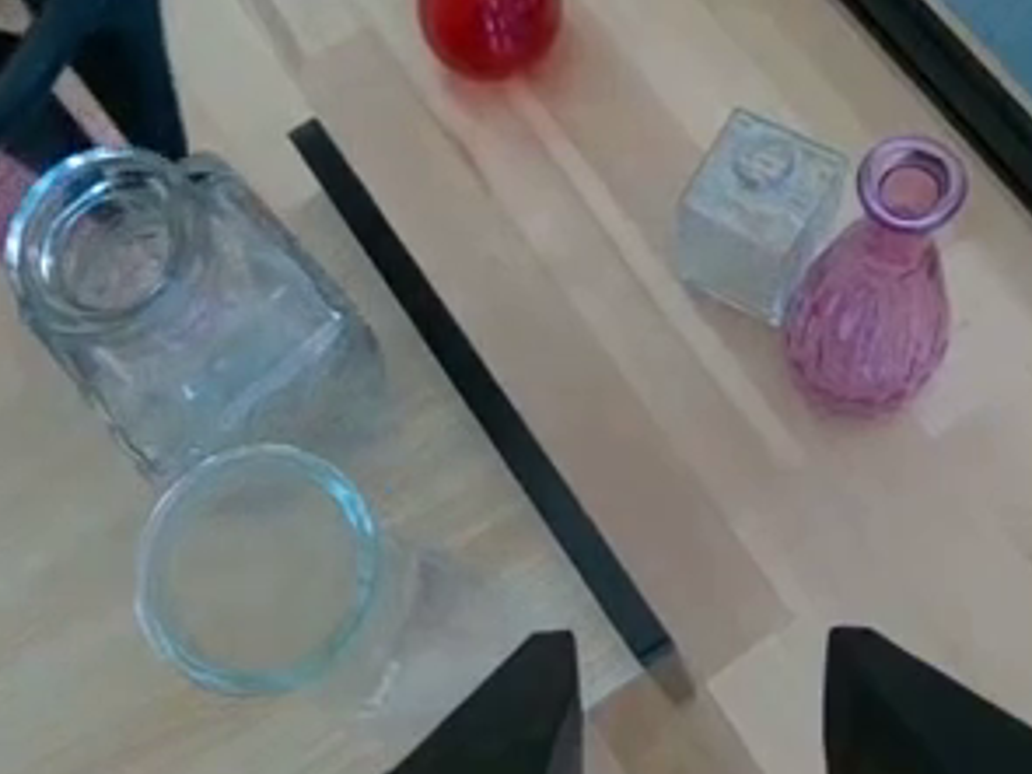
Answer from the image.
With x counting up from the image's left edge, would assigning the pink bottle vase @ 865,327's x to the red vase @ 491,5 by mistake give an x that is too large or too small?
too large
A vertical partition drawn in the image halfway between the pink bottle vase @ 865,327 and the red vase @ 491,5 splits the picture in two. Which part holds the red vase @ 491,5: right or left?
left
